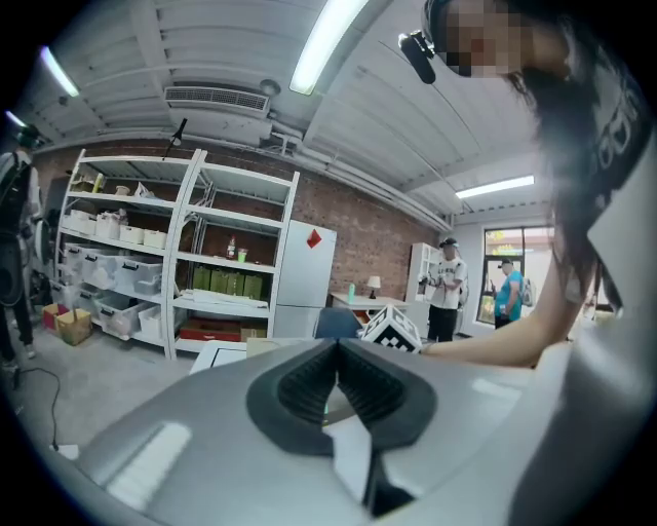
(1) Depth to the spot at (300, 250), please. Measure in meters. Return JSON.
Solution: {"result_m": 1.49}
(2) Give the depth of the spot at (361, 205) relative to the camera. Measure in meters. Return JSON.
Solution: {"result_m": 2.52}
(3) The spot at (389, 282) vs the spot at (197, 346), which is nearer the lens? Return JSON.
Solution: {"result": "spot at (197, 346)"}
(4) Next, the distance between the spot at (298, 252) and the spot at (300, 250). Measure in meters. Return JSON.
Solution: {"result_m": 0.03}
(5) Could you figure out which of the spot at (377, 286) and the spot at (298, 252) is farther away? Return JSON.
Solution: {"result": "spot at (377, 286)"}
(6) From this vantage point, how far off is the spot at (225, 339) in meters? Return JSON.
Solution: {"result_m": 1.29}
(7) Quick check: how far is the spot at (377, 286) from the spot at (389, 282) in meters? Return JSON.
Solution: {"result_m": 0.65}
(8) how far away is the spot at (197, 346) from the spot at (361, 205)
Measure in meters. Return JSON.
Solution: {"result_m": 2.89}
